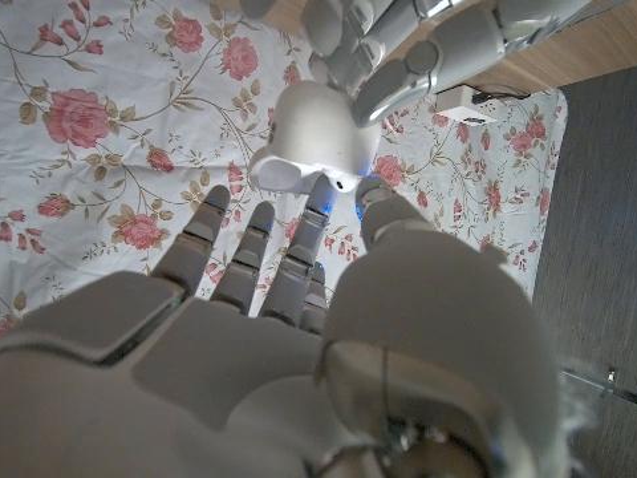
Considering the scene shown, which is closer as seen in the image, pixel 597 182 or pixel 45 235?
pixel 45 235

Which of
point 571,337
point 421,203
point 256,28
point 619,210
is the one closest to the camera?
point 256,28

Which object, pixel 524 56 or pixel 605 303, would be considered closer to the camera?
pixel 524 56

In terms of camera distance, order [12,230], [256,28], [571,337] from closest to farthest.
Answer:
[12,230]
[256,28]
[571,337]

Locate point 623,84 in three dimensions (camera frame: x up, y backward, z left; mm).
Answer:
(589, -1326, -1254)

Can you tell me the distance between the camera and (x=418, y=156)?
2.406ft

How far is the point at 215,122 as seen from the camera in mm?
520

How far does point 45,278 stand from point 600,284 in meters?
1.959

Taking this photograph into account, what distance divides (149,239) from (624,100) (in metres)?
1.841

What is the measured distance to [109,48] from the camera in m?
0.439

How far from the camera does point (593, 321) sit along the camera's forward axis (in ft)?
4.706

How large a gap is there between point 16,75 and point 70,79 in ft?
0.206

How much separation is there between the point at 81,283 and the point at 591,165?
1901mm

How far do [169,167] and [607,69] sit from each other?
0.809m

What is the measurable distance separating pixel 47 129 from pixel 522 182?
1095 mm

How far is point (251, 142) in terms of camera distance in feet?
1.810

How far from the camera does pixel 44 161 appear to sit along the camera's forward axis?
0.421m

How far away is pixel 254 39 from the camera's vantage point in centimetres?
52.7

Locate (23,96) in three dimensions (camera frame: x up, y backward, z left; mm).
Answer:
(188, -399, 422)

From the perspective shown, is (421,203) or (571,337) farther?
(571,337)

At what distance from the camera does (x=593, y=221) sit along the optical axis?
141.5 cm

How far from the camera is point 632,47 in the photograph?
20.32 inches

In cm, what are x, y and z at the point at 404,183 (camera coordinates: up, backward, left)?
(12.0, -72.1, -20.1)
